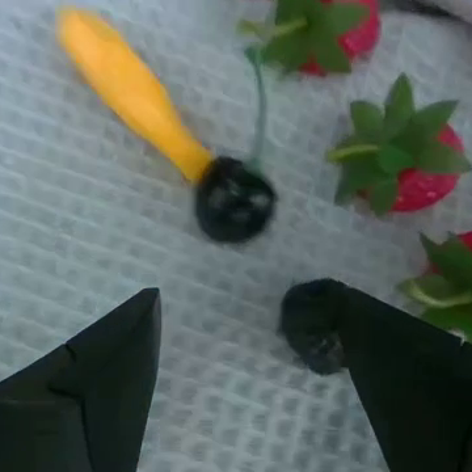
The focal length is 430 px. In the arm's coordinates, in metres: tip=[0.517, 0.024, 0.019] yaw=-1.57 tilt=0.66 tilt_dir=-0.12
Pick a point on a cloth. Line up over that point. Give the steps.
Cloth: at (0, 289)
Spot straight below the gripper: (249, 315)
Error right in the image ≈ -0.072 m
Error up in the image ≈ 0.006 m
Image right, in the arm's axes = (cos(yaw), sin(yaw)) = (cos(-1.57), sin(-1.57)) = (0.001, -1.000)
Image up, in the arm's axes = (-sin(yaw), cos(yaw)) = (1.000, 0.001)
Move = error right × image right + error up × image up = -0.072 × (0.001, -1.000) + 0.006 × (1.000, 0.001) = (0.006, 0.072) m
Goal = tip + move = (0.517, 0.024) + (0.006, 0.072) = (0.523, 0.096) m
Distance to move = √(0.006² + 0.072²) = 0.072 m
Lined up to begin with (within 0.02 m)? 0.072 ≥ 0.02, so no
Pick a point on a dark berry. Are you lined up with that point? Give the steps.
Dark berry: at (311, 325)
Spot straight below the gripper: (249, 315)
Error right in the image ≈ 0.014 m
Error up in the image ≈ -0.004 m
Image right, in the arm's axes = (cos(yaw), sin(yaw)) = (cos(-1.57), sin(-1.57)) = (0.001, -1.000)
Image up, in the arm's axes = (-sin(yaw), cos(yaw)) = (1.000, 0.001)
Move = error right × image right + error up × image up = 0.014 × (0.001, -1.000) + (-0.004) × (1.000, 0.001) = (-0.004, -0.014) m
Goal = tip + move = (0.517, 0.024) + (-0.004, -0.014) = (0.513, 0.010) m
Distance to move = √((-0.004)² + (-0.014)²) = 0.015 m
Lined up (within 0.02 m)? 0.015 < 0.02, so yes
